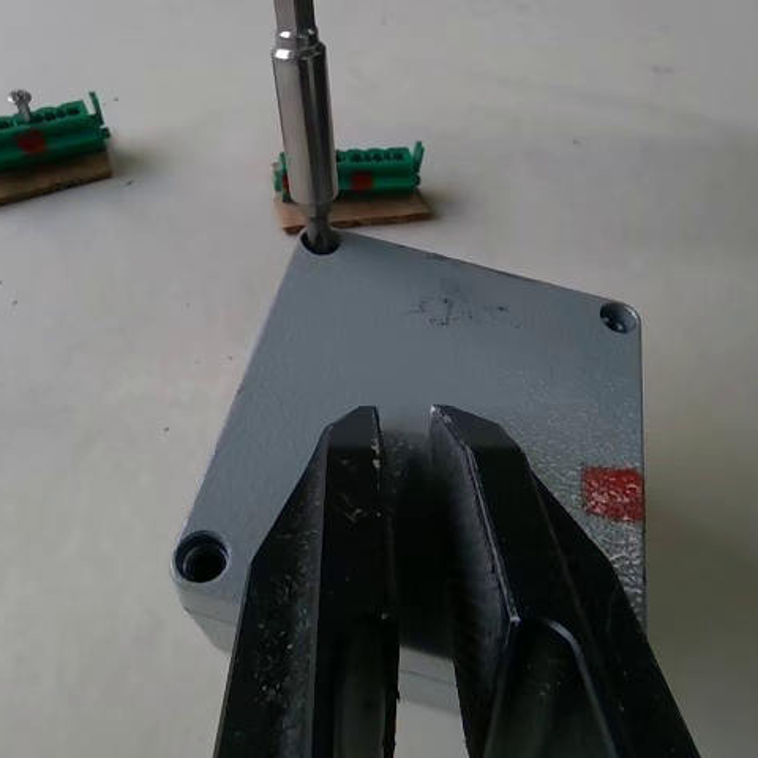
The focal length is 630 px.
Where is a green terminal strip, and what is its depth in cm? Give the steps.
Location: (3, 142)
Edges: (18, 114), (30, 166)
Size in pixels = √((30 − 18)² + (166 − 114)²) = 53 px
True size ≈ 1.6 cm
Depth = focal length × true size / size in pixels = 630 × 1.6 / 53 = 19.0 cm
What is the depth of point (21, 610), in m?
0.136
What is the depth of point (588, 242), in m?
0.214
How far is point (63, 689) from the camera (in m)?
0.129
